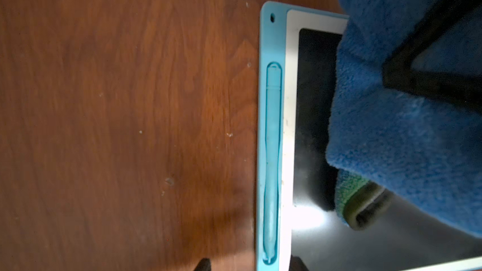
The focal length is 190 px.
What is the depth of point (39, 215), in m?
0.102
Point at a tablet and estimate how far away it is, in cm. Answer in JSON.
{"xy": [409, 248], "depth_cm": 16.0}
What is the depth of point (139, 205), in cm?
11.2
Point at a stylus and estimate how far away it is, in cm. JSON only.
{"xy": [273, 68], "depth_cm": 11.9}
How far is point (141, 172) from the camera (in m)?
0.110
